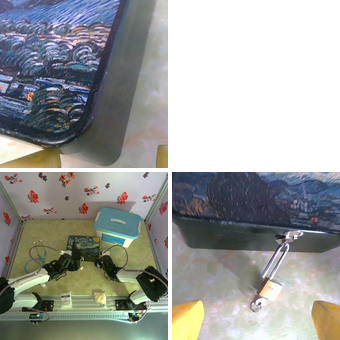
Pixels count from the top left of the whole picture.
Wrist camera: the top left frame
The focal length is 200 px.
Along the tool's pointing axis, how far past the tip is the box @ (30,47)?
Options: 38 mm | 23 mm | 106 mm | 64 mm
23 mm
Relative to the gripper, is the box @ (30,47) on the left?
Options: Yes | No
Yes
